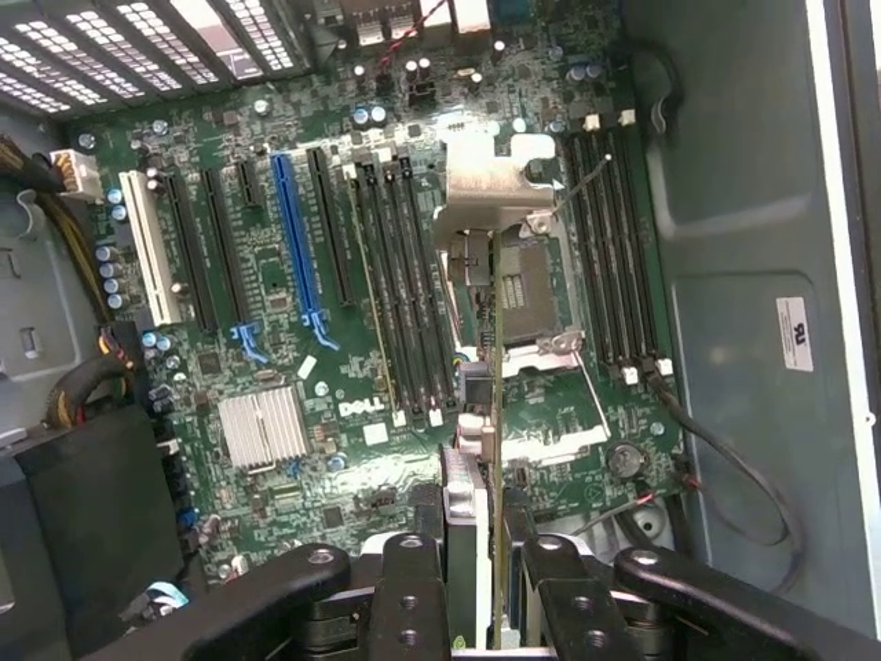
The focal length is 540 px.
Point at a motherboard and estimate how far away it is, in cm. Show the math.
Pixel: (304, 313)
Edges: (143, 347), (653, 236)
Size in the image = √((653 - 143)² + (347 - 236)²) = 522 px
Physical size ≈ 30.4 cm
Depth = focal length × physical size / size in the image = 540 × 30.4 / 522 = 31.4 cm
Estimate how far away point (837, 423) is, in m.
0.198
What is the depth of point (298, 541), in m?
0.331
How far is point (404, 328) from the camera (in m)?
0.316
